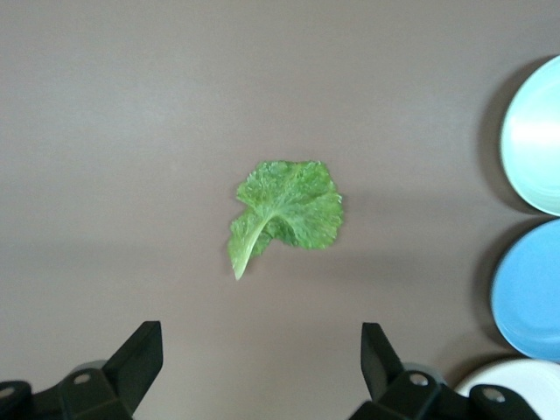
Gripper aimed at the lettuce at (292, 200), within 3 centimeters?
No

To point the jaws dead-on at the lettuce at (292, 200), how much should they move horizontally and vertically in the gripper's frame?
Right: 2.2 centimeters, then up: 5.6 centimeters

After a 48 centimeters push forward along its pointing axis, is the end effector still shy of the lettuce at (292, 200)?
No

